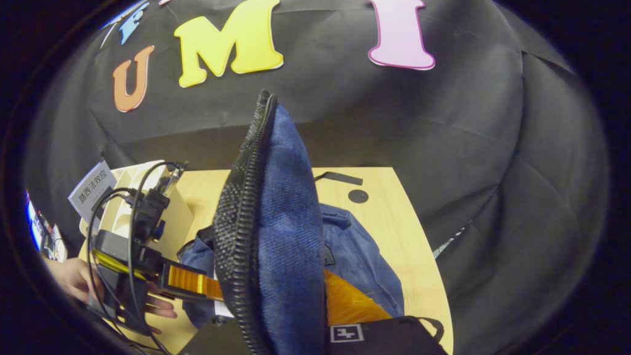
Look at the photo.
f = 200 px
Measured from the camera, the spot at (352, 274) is 302 millimeters away.
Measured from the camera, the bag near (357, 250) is 346 millimeters away.
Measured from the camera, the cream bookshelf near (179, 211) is 426 millimeters away.
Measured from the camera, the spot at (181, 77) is 482 millimeters away.
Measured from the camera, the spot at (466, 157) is 553 millimeters away.
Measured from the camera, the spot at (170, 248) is 352 millimeters away.
